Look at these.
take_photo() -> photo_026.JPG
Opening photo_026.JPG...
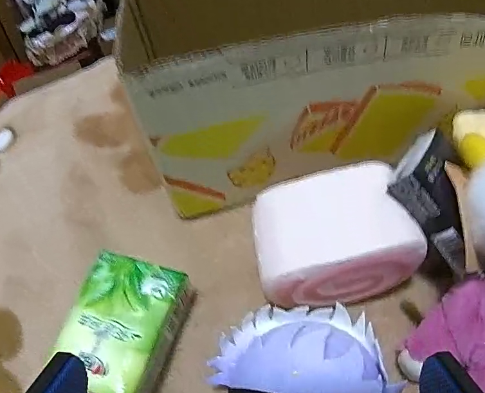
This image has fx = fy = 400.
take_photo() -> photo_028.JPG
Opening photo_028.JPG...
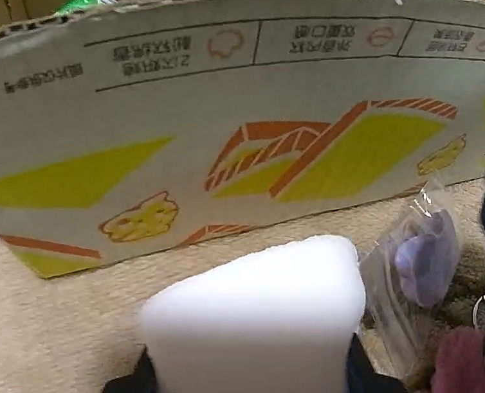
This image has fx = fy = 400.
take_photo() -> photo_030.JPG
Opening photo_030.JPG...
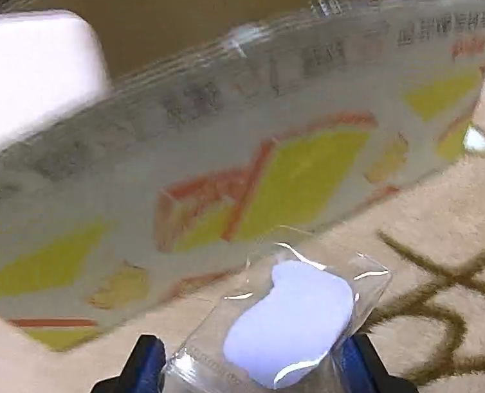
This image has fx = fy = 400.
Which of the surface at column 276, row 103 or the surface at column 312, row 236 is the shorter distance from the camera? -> the surface at column 276, row 103
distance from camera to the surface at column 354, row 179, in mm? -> ~168mm
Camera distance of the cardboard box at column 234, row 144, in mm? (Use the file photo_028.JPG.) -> ~111mm
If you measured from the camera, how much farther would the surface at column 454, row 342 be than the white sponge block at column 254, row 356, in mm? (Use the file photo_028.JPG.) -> ~37mm
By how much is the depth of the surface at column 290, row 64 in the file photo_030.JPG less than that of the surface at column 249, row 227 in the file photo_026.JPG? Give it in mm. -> 128mm
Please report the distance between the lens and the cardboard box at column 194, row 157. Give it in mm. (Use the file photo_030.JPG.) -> ~120mm
